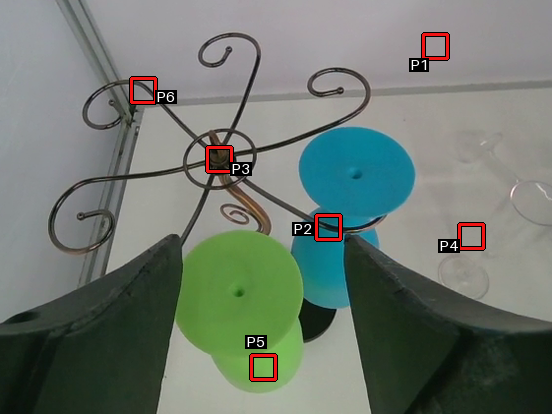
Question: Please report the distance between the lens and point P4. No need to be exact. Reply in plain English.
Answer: That's 596 mm.

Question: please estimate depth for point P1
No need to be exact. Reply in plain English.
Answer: Around 706 mm.

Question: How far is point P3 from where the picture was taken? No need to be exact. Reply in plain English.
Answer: Approximately 283 mm.

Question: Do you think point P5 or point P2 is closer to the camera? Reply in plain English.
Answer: Point P2 sits closer.

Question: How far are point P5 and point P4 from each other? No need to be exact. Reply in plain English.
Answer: My estimate is 442 mm.

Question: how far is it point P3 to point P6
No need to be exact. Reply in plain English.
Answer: approx 603 mm

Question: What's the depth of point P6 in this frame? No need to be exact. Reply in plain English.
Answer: Looks like 795 mm.

